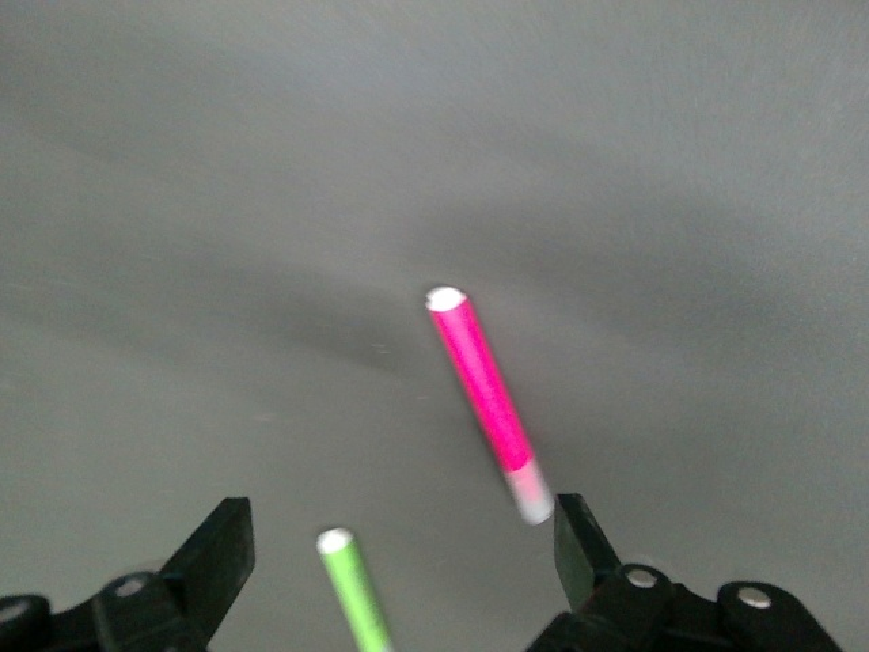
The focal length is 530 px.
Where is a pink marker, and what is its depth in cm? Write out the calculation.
Position in the image: (451, 309)
Opposite edges: (475, 411), (508, 396)
Apparent size = sqrt((508 - 475)**2 + (411 - 396)**2) = 36 px
True size ~ 1.7 cm
Depth = focal length * true size / apparent size = 530 * 1.7 / 36 = 25.0 cm
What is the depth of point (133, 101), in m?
0.22
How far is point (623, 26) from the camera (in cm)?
18.7
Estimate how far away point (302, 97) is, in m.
0.21
